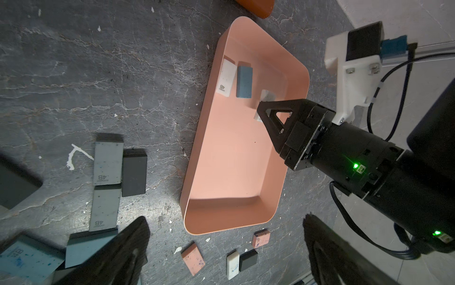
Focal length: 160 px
Q1. After a horizontal mirror of the image, is the white eraser located at [228, 72] found to the left or right of the dark grey eraser located at [135, 162]?
A1. Left.

Q2. If a divider were set up midway between the dark grey eraser located at [135, 162] and the blue eraser located at [244, 70], which compartment would the dark grey eraser located at [135, 162] end up in, from the camera's view: left or right?
A2. Left.

